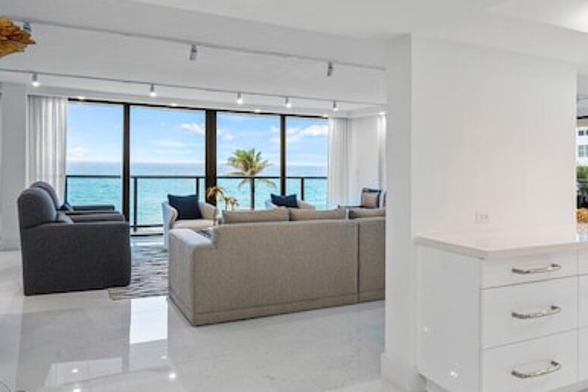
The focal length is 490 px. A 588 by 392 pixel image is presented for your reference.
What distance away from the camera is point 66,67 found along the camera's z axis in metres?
5.81

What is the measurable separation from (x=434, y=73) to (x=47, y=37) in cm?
352

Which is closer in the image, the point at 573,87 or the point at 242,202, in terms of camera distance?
the point at 573,87

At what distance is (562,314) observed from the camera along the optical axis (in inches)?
104

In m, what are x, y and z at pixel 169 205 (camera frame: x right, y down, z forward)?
(-1.91, 0.13, 7.64)

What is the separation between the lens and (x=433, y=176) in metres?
2.93

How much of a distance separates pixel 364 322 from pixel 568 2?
280cm

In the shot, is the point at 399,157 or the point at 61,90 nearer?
the point at 399,157

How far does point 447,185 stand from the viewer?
2.98m

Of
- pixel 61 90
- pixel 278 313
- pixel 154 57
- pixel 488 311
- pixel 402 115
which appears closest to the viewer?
pixel 488 311

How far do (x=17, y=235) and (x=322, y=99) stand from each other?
506cm

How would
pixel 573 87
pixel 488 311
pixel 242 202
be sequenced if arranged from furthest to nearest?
pixel 242 202 > pixel 573 87 > pixel 488 311

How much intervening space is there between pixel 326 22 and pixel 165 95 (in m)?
5.56

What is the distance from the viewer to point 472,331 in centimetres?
247

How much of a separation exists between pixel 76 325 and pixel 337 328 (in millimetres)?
2095

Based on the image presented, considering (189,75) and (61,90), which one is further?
(61,90)

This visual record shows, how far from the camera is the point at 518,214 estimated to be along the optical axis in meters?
3.26

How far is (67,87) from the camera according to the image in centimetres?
731

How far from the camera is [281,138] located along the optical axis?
10063 millimetres

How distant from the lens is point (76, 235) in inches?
198

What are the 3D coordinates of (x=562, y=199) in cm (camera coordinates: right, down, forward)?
(196, 2, 345)

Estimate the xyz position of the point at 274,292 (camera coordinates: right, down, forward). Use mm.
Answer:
(-159, 833, 4308)

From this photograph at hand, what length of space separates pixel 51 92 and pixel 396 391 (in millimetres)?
7011
